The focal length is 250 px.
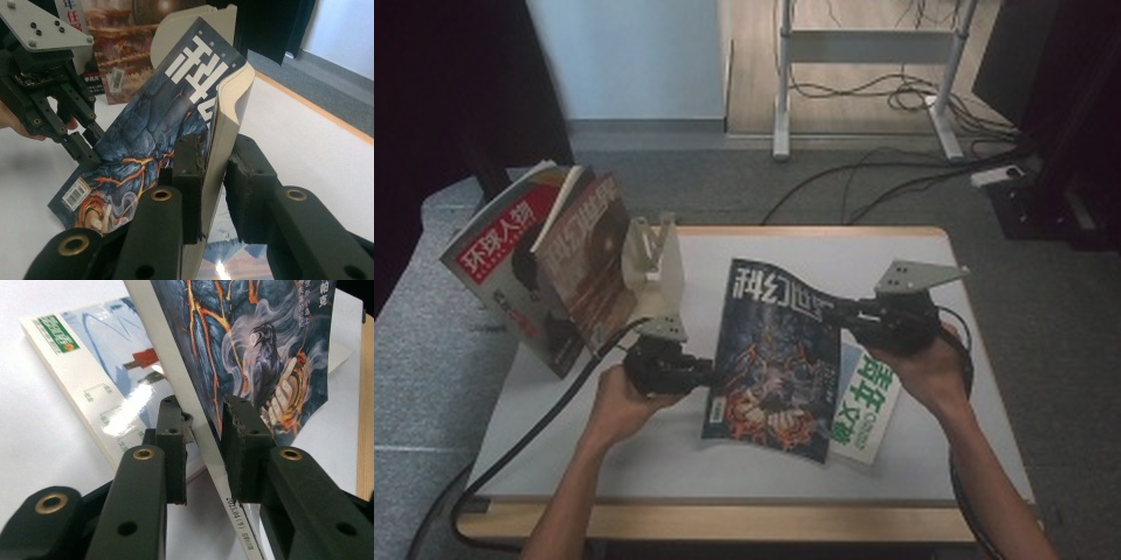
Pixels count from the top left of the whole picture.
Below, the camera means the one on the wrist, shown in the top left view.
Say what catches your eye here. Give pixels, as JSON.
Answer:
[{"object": "magazine", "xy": [148, 134]}]

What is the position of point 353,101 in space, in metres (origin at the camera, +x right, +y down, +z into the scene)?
(1.033, -0.243, 1.553)

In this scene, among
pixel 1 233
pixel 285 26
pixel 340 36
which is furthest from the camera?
pixel 340 36

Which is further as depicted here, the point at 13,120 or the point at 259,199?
the point at 13,120

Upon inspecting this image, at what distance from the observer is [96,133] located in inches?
10.46

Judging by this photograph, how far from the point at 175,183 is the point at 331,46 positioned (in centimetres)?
199.1

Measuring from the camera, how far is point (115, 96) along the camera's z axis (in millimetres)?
460

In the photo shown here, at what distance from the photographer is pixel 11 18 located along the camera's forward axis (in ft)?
0.66

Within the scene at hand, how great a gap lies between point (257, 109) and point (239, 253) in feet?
0.90

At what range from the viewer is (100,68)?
0.42 metres

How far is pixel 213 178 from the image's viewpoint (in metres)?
0.09

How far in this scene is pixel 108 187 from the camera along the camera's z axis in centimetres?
23.2

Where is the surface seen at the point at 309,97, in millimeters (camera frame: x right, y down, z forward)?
(769, -269, 1585)

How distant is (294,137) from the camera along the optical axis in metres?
0.40

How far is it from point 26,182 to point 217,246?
271 mm

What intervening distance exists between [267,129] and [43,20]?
33.3cm

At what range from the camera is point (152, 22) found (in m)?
0.40

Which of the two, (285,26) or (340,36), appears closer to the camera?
(285,26)
